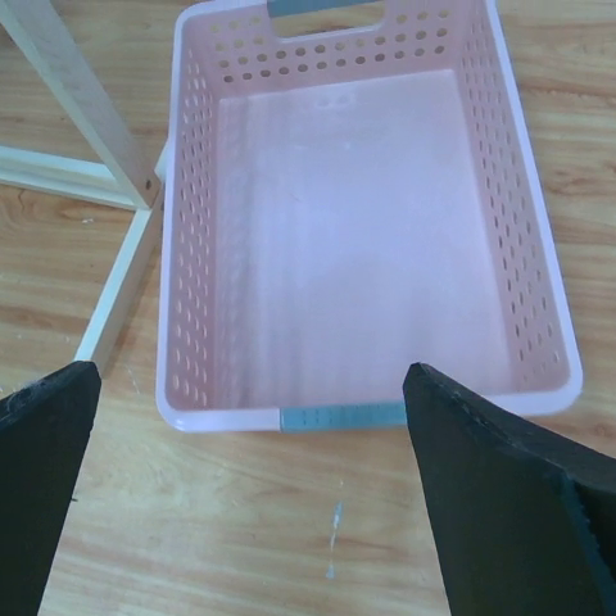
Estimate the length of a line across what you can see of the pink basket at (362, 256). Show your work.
True size: about 20.9 cm
Edges: (166, 215), (546, 215)
Apparent size = 546 - 166 = 380 px
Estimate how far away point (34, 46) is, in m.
0.260
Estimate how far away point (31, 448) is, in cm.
10.8
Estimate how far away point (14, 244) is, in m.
0.439
